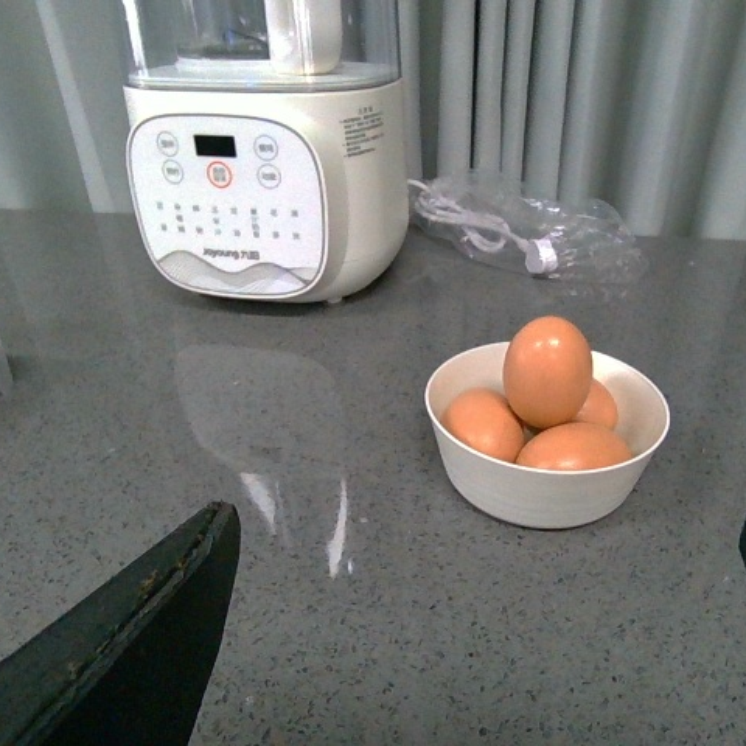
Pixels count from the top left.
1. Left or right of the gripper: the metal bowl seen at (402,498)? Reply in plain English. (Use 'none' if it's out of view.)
none
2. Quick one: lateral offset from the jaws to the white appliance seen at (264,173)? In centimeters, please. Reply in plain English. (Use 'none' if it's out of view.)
Roughly 12.2 cm left.
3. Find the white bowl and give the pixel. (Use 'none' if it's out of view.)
(529,495)
